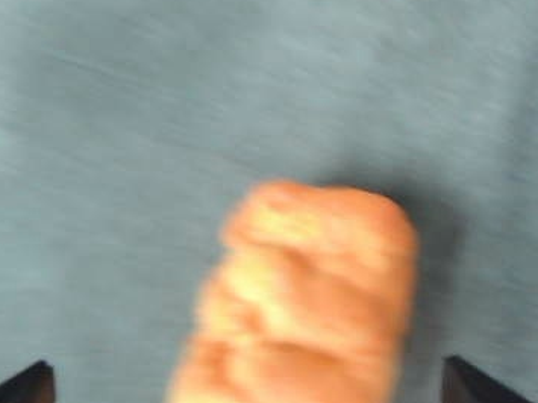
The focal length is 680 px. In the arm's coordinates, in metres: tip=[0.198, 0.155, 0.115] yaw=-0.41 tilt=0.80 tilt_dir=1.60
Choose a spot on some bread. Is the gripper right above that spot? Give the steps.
Bread: pixel (288, 378)
Going straight down, the gripper lands at: (331, 401)
Error right in the picture ≈ -0.009 m
Error up in the picture ≈ 0.006 m
Picture right, in the arm's axes = (cos(yaw), sin(yaw)) = (cos(-0.41), sin(-0.41)) = (0.917, -0.399)
Picture up, in the arm's axes = (-sin(yaw), cos(yaw)) = (0.399, 0.917)
Move = error right * picture right + error up * picture up = -0.009 * (0.917, -0.399) + 0.006 * (0.399, 0.917) = (-0.006, 0.009) m
New position = tip + move = (0.198, 0.155) + (-0.006, 0.009) = (0.192, 0.164) m
Length of the move = sqrt((-0.006)^2 + 0.009^2) = 0.011 m
Lined up (within 0.02 m)? 0.011 < 0.02, so yes
